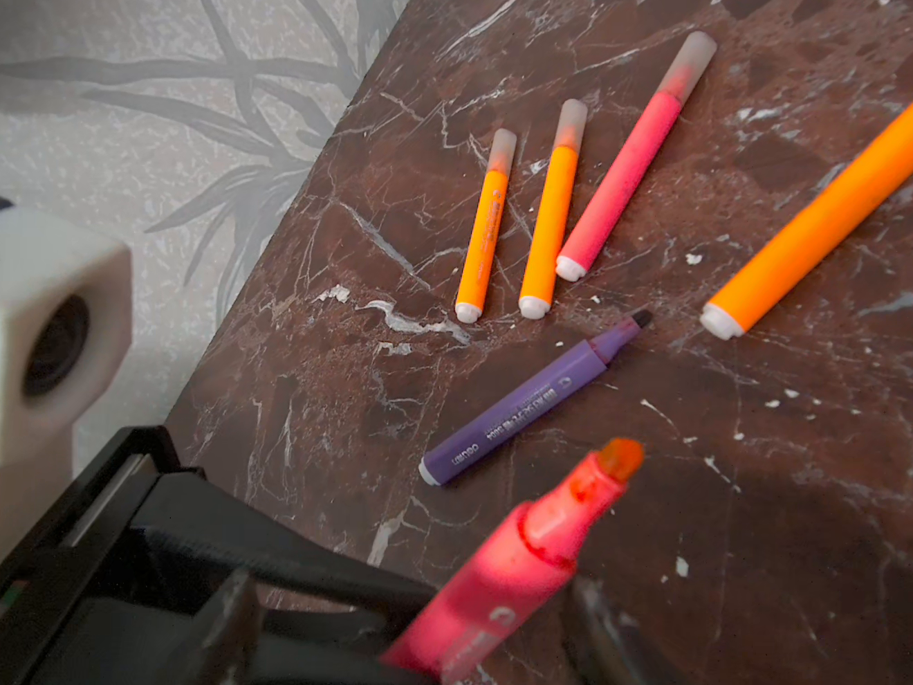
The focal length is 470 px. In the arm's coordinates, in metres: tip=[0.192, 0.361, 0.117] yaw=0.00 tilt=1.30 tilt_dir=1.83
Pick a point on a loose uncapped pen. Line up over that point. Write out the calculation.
Loose uncapped pen: at (532, 400)
Going straight down, the gripper lands at: (617, 656)
Offset right in the picture ≈ -0.004 m
Offset up in the picture ≈ 0.087 m
Picture right, in the arm's axes = (cos(yaw), sin(yaw)) = (cos(0.00), sin(0.00)) = (1.000, 0.000)
Picture up, in the arm's axes = (-sin(yaw), cos(yaw)) = (0.000, 1.000)
Move = offset right × picture right + offset up × picture up = -0.004 × (1.000, 0.000) + 0.087 × (0.000, 1.000) = (-0.004, 0.087) m
Goal = tip + move = (0.192, 0.361) + (-0.004, 0.087) = (0.188, 0.448) m
Distance to move = √((-0.004)² + 0.087²) = 0.087 m
Lined up before moving (within 0.02 m)? 0.087 ≥ 0.02, so no
